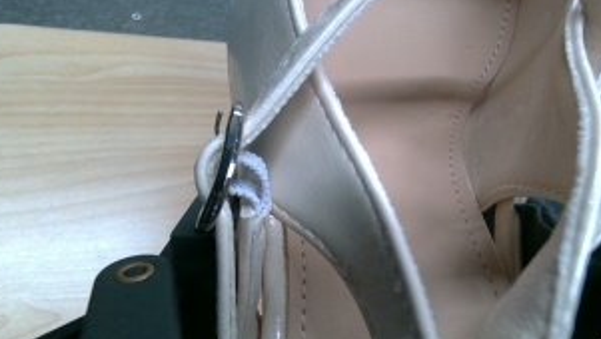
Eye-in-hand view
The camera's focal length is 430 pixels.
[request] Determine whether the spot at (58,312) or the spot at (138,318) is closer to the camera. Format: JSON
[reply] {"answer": "spot at (138,318)"}
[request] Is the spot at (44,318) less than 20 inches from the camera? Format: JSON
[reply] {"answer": true}
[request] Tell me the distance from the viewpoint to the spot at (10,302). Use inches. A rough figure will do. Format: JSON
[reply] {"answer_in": 10}
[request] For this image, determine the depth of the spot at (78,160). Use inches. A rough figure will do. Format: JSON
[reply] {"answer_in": 12}
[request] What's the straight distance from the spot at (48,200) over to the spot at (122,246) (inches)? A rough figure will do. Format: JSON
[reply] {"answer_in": 2}
